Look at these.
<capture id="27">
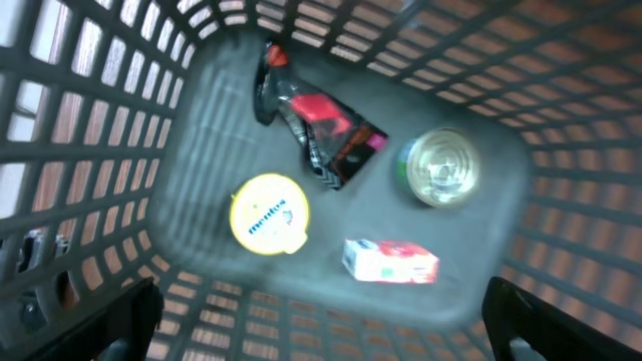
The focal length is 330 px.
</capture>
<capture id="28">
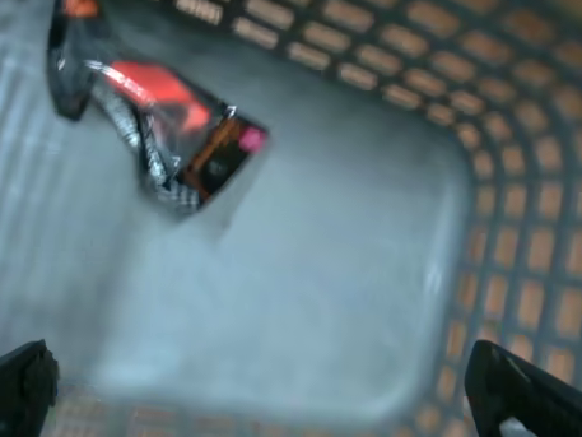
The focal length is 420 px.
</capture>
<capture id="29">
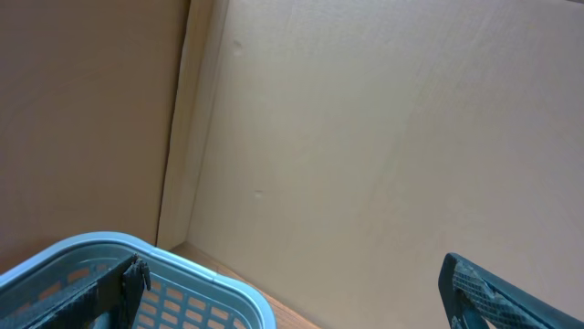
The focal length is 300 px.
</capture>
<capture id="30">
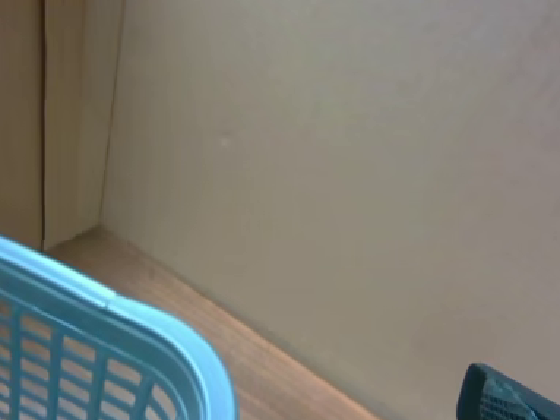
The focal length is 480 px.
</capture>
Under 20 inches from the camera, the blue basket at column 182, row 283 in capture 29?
yes
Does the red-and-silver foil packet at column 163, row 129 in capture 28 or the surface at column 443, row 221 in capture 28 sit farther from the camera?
the surface at column 443, row 221 in capture 28
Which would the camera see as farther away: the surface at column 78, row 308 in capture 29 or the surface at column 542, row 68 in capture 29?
the surface at column 542, row 68 in capture 29
